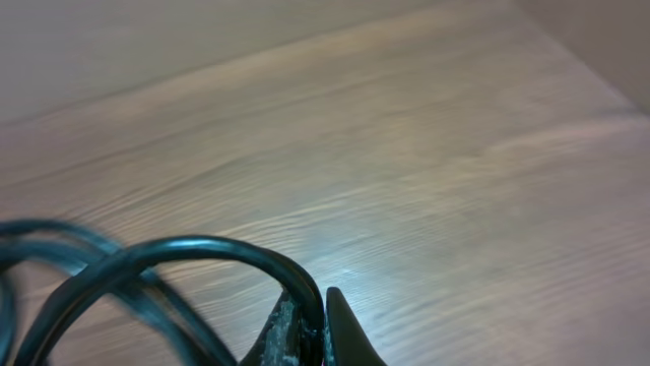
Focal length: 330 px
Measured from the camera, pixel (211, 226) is 47 cm away.
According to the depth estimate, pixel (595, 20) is 52 cm from the camera.
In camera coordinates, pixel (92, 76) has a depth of 62 cm.
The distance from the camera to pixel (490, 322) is 36 cm.
